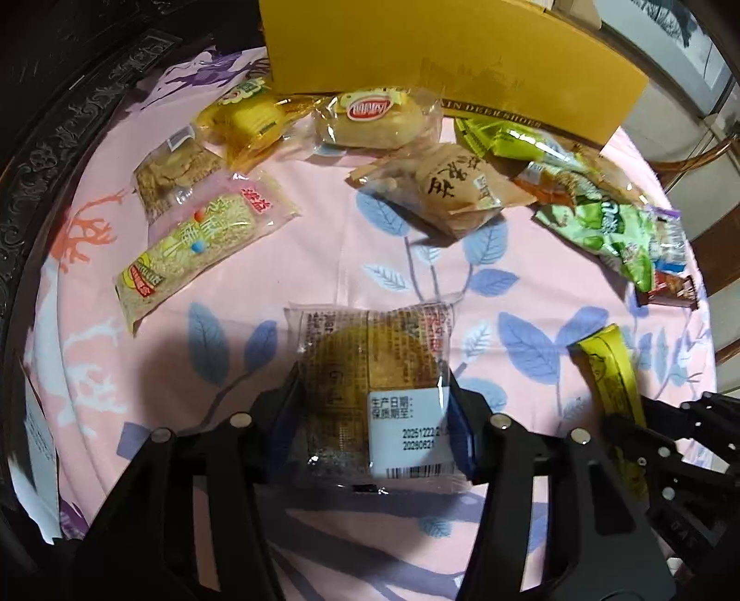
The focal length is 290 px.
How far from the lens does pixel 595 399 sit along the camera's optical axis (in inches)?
4.75

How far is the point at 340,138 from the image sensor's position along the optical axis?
16.4 centimetres

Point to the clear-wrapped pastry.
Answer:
(365, 370)

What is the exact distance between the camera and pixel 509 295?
14.4 cm

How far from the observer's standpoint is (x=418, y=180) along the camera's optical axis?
13.8cm

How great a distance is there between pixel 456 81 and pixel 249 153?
16.2 centimetres

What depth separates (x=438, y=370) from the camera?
0.321ft

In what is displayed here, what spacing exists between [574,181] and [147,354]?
282mm

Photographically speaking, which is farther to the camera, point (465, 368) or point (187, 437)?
point (465, 368)

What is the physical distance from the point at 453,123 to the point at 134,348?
0.287 m

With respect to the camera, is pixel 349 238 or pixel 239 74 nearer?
pixel 349 238

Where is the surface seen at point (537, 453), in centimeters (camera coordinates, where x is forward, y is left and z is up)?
(6.3, -4.9, -4.7)

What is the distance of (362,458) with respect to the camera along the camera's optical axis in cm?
8.9

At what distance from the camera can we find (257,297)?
140 mm

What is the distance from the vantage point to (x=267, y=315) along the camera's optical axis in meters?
0.137

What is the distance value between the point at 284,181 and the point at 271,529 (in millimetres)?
201

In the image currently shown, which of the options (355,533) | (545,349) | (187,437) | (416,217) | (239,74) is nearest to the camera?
(187,437)

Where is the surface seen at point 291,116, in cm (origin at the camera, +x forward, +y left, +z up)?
(16.0, 5.2, 11.9)
